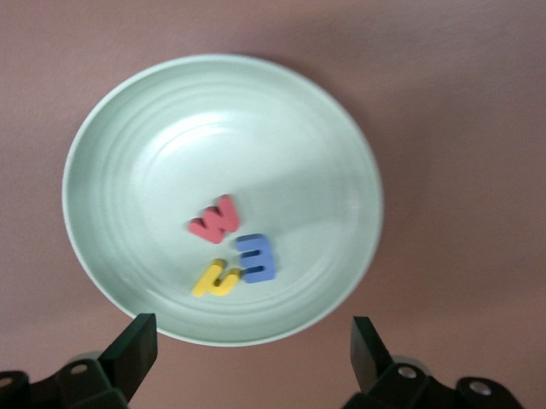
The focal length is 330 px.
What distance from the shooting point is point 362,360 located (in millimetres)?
131

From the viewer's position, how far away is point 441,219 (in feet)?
0.81

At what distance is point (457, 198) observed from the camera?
0.24 meters

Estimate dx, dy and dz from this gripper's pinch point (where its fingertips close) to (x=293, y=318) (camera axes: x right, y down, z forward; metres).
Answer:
(0.023, 0.021, 0.084)

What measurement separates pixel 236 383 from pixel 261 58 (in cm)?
27.2

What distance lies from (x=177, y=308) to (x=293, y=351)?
11.0 cm

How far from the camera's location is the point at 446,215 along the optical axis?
0.25 metres

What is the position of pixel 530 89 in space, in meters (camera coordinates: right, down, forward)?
(0.166, -0.077, 0.214)

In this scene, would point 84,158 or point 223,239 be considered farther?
point 223,239

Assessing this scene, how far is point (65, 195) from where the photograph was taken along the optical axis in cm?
19.9

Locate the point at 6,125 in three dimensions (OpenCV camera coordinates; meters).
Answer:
(-0.172, -0.053, 0.209)

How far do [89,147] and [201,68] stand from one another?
83mm

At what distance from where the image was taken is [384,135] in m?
0.22

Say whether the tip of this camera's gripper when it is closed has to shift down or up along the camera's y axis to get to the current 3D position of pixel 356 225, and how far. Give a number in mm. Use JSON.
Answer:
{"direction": "up", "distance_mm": 51}

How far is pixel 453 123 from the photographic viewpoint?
0.22 meters

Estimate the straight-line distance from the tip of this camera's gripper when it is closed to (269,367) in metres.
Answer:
0.15

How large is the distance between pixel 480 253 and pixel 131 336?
10.04 inches

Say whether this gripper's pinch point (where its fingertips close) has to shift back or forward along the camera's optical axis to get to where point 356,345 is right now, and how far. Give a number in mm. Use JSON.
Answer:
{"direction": "back", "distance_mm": 23}

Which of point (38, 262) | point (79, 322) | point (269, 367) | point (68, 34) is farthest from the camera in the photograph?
point (269, 367)

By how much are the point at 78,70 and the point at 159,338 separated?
8.32 inches

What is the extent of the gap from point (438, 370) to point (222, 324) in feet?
0.69

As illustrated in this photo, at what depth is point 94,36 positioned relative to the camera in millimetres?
193

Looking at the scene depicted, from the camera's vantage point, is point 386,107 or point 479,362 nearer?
point 386,107

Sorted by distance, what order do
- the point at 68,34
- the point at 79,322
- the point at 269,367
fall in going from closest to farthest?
the point at 68,34 → the point at 79,322 → the point at 269,367

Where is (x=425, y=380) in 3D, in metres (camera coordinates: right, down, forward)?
(0.046, 0.053, 0.101)

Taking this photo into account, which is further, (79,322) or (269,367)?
(269,367)

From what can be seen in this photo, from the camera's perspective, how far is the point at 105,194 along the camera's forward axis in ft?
0.71
